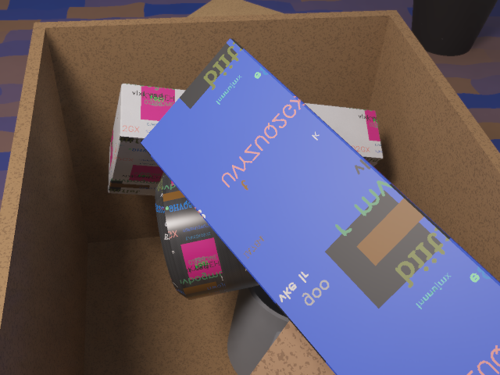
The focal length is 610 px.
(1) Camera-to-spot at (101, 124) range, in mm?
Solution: 469 mm
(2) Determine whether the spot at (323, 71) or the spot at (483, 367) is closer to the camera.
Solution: The spot at (483, 367)
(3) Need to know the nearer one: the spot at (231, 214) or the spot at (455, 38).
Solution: The spot at (231, 214)
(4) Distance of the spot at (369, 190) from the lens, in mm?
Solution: 245 mm
